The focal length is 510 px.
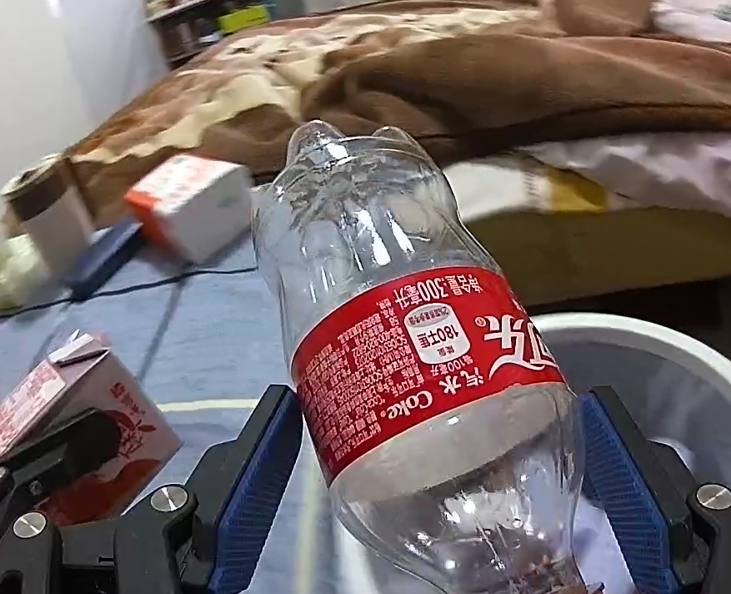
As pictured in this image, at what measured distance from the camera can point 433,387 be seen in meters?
0.091

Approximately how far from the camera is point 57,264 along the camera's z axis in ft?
1.742

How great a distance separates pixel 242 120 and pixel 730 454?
827 mm

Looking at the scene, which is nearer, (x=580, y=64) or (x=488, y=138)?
(x=580, y=64)

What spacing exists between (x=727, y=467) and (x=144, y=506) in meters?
0.308

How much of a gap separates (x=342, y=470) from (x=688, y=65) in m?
0.731

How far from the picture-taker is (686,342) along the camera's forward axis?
0.259m

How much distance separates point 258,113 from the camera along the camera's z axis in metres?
0.823

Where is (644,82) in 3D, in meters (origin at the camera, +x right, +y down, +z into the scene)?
(0.351, -0.274, 0.545)

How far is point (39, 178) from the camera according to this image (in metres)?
0.477

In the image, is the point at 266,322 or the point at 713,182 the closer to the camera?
the point at 266,322

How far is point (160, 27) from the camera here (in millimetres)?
2245

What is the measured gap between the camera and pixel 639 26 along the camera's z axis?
2.365 feet

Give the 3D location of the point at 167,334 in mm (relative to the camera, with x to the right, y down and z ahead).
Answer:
(-167, 33, 410)

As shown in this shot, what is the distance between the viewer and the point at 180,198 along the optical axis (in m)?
0.449

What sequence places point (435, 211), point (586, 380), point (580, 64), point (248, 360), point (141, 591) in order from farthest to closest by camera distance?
point (580, 64) → point (248, 360) → point (586, 380) → point (435, 211) → point (141, 591)

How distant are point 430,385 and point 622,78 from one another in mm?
631

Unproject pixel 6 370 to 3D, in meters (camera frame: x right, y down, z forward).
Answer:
(-0.381, 0.082, 0.440)

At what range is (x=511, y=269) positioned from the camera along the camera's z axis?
674mm

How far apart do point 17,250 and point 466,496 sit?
2.146 feet

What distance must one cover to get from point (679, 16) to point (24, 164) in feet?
6.489

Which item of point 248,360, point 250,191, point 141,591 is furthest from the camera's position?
point 250,191

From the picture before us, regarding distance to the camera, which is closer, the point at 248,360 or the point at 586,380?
the point at 586,380
